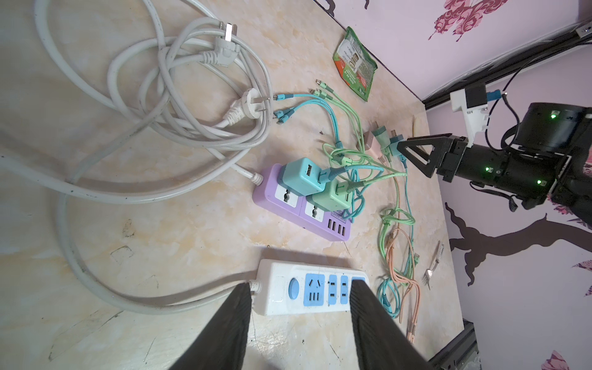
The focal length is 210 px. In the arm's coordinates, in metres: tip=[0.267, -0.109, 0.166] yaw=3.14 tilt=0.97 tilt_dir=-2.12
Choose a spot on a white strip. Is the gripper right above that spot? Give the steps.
White strip: pixel (278, 288)
Going straight down, the gripper lands at: (203, 270)
Offset right in the image ≈ 0.074 m
Offset up in the image ≈ -0.020 m
Image right, in the arm's axes = (cos(yaw), sin(yaw)) = (cos(3.14), sin(3.14)) = (-1.000, 0.002)
Image up, in the arm's axes = (-sin(yaw), cos(yaw)) = (-0.002, -1.000)
Move = offset right · image right + offset up · image up = 0.074 · (-1.000, 0.002) + (-0.020) · (-0.002, -1.000) = (-0.074, 0.020) m
New position = tip + move = (0.267, -0.109) + (-0.074, 0.020) = (0.193, -0.089) m
Length of the move = √((-0.074)² + 0.020²) = 0.077 m
Lined up (within 0.02 m)? 0.077 ≥ 0.02, so no
